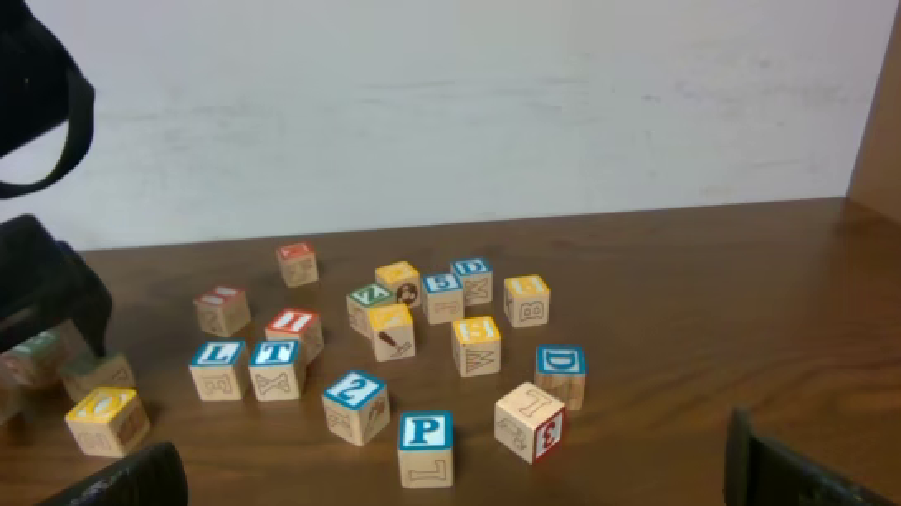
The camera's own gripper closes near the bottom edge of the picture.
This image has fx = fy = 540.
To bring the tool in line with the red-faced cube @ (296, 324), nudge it left.
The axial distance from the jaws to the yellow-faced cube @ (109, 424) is 18.0 cm.
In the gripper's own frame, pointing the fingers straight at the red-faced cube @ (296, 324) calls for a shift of 11.6 cm to the left and 11.3 cm down.
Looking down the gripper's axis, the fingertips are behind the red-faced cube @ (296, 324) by 27.9 cm.
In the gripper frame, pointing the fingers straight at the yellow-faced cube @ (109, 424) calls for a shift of 20.2 cm to the left and 12.8 cm down.
